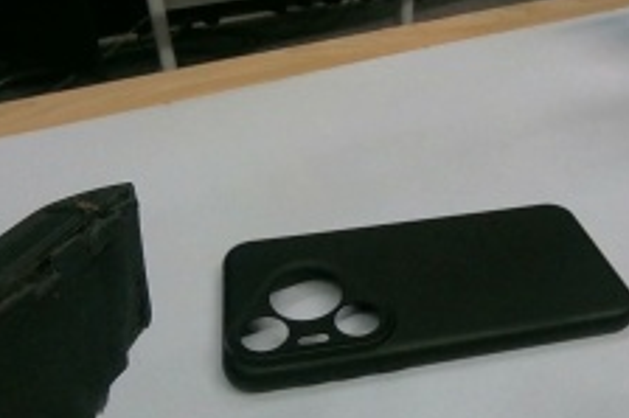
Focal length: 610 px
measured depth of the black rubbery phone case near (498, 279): 25.4 centimeters
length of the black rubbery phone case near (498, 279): 16.1 centimeters
